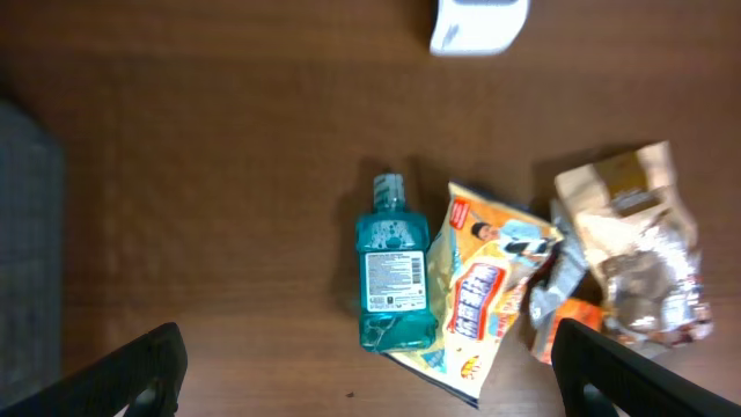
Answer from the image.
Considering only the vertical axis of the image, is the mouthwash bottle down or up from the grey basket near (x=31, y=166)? Down
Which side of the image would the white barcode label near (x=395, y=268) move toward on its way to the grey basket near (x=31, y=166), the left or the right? Left
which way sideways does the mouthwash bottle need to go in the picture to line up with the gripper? Left
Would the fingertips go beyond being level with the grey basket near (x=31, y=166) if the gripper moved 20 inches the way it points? Yes
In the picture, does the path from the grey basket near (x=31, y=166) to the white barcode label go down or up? Down
